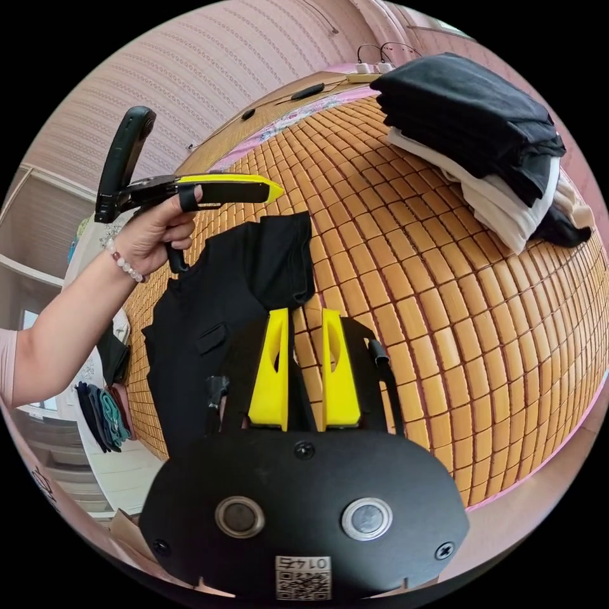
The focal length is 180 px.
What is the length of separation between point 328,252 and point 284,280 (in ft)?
0.24

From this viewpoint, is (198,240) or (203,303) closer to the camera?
(203,303)

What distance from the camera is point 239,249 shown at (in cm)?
30.8

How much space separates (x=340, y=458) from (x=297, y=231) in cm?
26.9

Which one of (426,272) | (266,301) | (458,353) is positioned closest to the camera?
(458,353)

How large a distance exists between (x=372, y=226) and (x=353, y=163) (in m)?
0.15

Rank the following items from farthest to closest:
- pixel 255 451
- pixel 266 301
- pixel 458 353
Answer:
pixel 266 301
pixel 458 353
pixel 255 451

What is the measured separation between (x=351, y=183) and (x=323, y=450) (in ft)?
1.05

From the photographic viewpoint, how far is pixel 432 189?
17.7 cm

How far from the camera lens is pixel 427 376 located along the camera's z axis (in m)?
0.15

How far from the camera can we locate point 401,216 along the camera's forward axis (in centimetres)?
19.5

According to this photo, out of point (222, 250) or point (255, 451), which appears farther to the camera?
point (222, 250)

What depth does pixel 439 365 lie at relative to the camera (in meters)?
0.15

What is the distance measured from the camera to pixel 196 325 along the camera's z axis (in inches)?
12.90

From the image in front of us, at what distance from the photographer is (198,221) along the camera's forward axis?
0.45m

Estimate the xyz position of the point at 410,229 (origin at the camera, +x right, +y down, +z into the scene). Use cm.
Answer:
(12.9, -10.3, 18.7)

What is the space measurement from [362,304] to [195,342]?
32.2 cm

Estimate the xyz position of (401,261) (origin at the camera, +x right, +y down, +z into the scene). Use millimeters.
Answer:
(111, -60, 188)

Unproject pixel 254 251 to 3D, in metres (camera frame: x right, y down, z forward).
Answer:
(-0.088, -0.104, 0.288)

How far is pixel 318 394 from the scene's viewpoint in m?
0.20

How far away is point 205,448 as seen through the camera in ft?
0.14

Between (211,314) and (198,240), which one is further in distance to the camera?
(198,240)

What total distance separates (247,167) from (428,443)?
68.8cm
